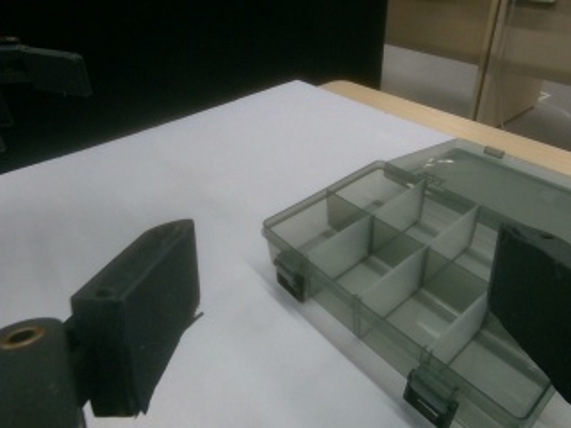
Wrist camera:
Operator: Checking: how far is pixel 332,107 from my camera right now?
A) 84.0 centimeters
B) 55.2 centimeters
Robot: B
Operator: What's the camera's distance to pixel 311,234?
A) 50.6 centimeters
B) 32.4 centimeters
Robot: B
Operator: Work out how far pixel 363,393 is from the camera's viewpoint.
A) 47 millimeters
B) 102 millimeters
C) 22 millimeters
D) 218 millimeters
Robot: D
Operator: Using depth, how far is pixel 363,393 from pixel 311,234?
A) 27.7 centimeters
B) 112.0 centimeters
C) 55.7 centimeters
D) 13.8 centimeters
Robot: D
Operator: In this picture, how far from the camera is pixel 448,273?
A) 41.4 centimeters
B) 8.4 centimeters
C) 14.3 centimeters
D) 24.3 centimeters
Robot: D
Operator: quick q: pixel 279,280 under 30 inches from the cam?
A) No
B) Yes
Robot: B
